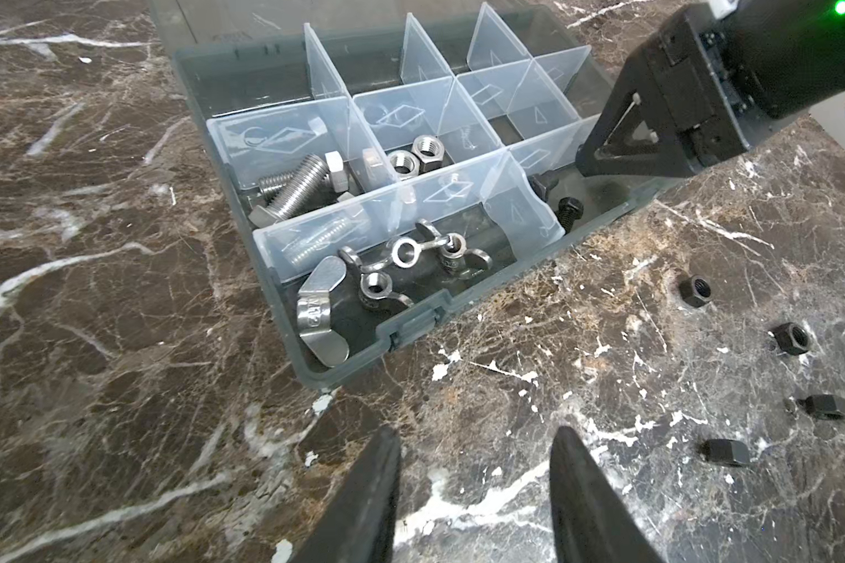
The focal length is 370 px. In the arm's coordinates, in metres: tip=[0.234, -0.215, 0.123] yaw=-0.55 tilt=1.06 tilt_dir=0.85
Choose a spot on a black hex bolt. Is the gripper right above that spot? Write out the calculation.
Black hex bolt: pixel (794, 340)
Going straight down, the gripper lands at: (409, 469)
Gap right in the image: about 0.291 m
Gap up in the image: about 0.082 m
Image right, in the arm's axes = (cos(yaw), sin(yaw)) = (cos(-0.55), sin(-0.55)) = (0.853, -0.523)
Image up, in the arm's axes = (-sin(yaw), cos(yaw)) = (0.523, 0.853)
Move = gap right * image right + gap up * image up = 0.291 * (0.853, -0.523) + 0.082 * (0.523, 0.853) = (0.291, -0.082) m
Goal = tip + move = (0.234, -0.215) + (0.291, -0.082) = (0.525, -0.297) m
Length of the move = sqrt(0.291^2 + (-0.082)^2) = 0.302 m
Lined up (within 0.02 m)? 0.302 >= 0.02, so no
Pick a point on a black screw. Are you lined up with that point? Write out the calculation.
Black screw: pixel (572, 208)
Going straight down, the gripper lands at: (409, 469)
Gap right in the image: about 0.105 m
Gap up in the image: about 0.158 m
Image right, in the arm's axes = (cos(yaw), sin(yaw)) = (cos(-0.55), sin(-0.55)) = (0.853, -0.523)
Image up, in the arm's axes = (-sin(yaw), cos(yaw)) = (0.523, 0.853)
Move = gap right * image right + gap up * image up = 0.105 * (0.853, -0.523) + 0.158 * (0.523, 0.853) = (0.172, 0.080) m
Goal = tip + move = (0.234, -0.215) + (0.172, 0.080) = (0.406, -0.135) m
Length of the move = sqrt(0.172^2 + 0.080^2) = 0.190 m
Lined up (within 0.02 m)? 0.190 >= 0.02, so no
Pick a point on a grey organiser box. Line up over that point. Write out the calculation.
Grey organiser box: pixel (273, 17)
Going straight down, the gripper lands at: (409, 469)
Gap right in the image: about -0.141 m
Gap up in the image: about 0.302 m
Image right, in the arm's axes = (cos(yaw), sin(yaw)) = (cos(-0.55), sin(-0.55)) = (0.853, -0.523)
Image up, in the arm's axes = (-sin(yaw), cos(yaw)) = (0.523, 0.853)
Move = gap right * image right + gap up * image up = -0.141 * (0.853, -0.523) + 0.302 * (0.523, 0.853) = (0.038, 0.331) m
Goal = tip + move = (0.234, -0.215) + (0.038, 0.331) = (0.272, 0.116) m
Length of the move = sqrt(0.038^2 + 0.331^2) = 0.333 m
Lined up already (within 0.02 m)? 0.333 >= 0.02, so no
